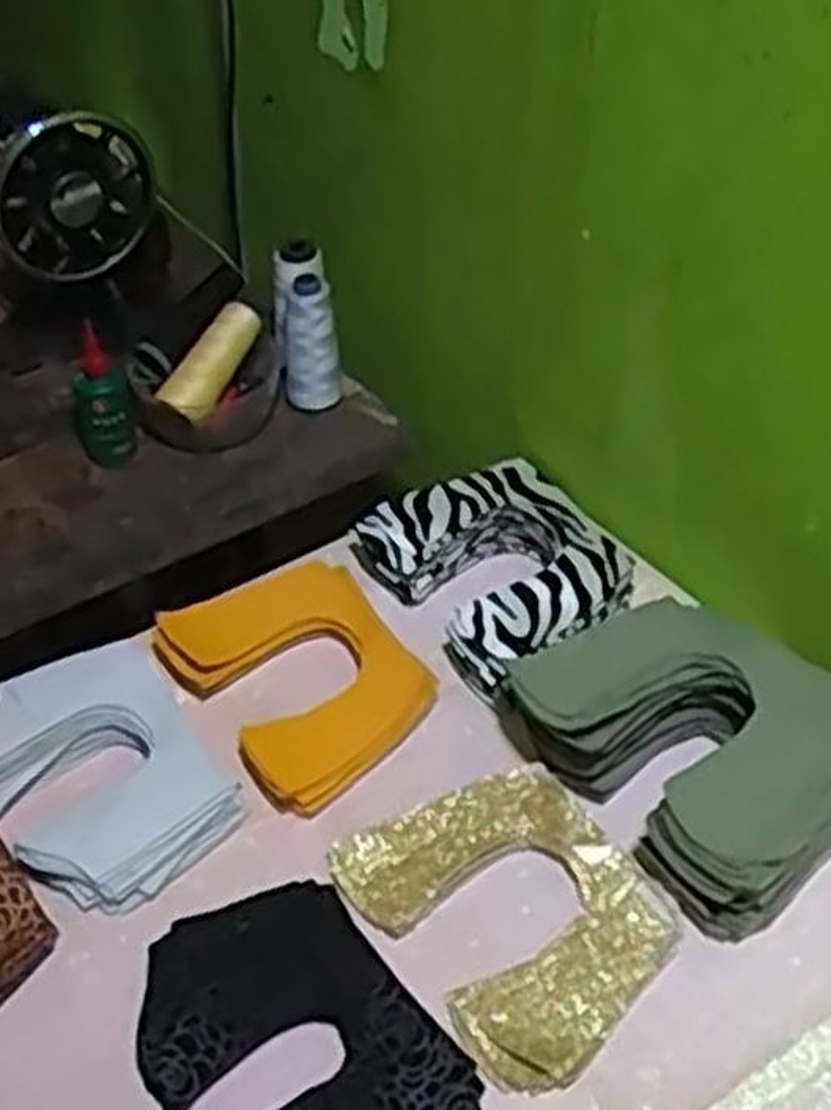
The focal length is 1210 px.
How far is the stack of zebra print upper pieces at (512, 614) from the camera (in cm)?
79.7
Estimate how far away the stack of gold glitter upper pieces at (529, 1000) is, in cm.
63.2
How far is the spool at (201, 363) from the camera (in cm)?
96.4
